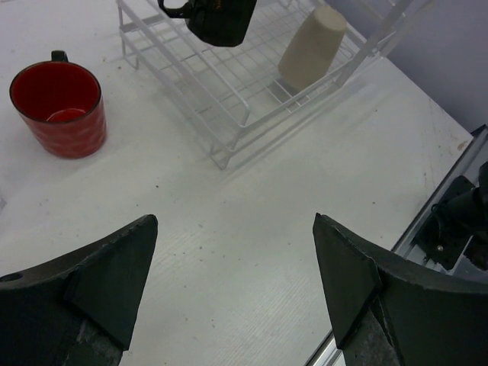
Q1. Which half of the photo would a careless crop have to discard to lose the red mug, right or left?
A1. Left.

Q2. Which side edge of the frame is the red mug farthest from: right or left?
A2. Right.

